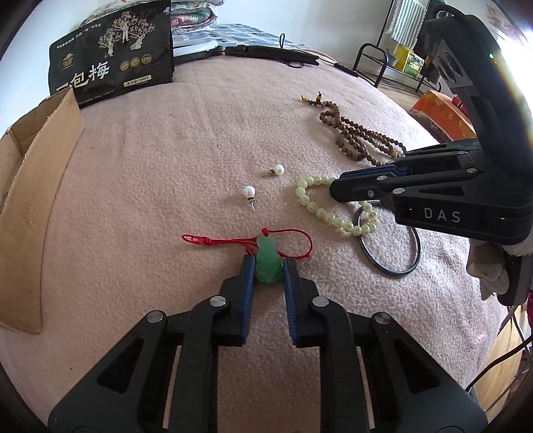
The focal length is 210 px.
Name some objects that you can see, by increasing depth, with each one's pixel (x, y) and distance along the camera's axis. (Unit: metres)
dark bangle bracelet: [360, 239]; 0.139 m
pearl earring: [249, 192]; 0.142 m
pearl earring: [278, 170]; 0.159 m
brown bead necklace: [352, 136]; 0.205 m

